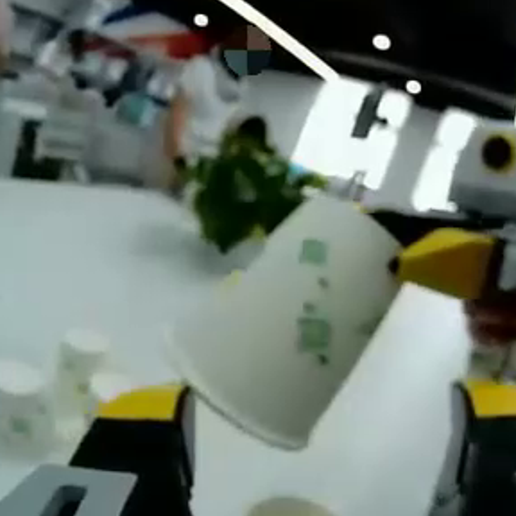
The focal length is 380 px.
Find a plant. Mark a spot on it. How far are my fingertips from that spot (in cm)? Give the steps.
Where the fingertips would meet: at (306, 371), depth ≈ 12.4 cm
Plant: at (248, 190), depth ≈ 74.1 cm
Ahead = object depth - fingertip depth = 74.1 - 12.4 = 61.7 cm
Right of the fingertips ≈ -12.7 cm
Down from the fingertips ≈ -11.6 cm
Total distance = sqrt(ahead^2 + right^2 + down^2) = sqrt(61.7^2 + (-12.7)^2 + (-11.6)^2) = 64.1 cm
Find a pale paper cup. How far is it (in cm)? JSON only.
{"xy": [20, 393], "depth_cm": 20.5}
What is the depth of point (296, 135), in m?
6.13
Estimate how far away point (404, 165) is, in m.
5.43
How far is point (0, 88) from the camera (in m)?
3.17
